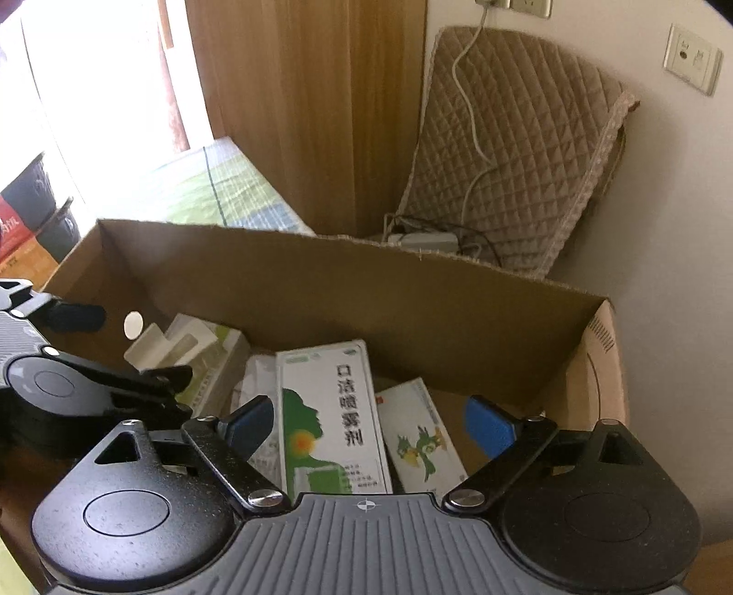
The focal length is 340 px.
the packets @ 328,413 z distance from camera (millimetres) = 178
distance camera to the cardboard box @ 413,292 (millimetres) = 170
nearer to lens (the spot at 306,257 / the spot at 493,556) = spot at 493,556
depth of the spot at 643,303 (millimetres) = 476
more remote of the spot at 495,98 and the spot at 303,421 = spot at 495,98
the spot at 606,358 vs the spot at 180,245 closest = spot at 606,358
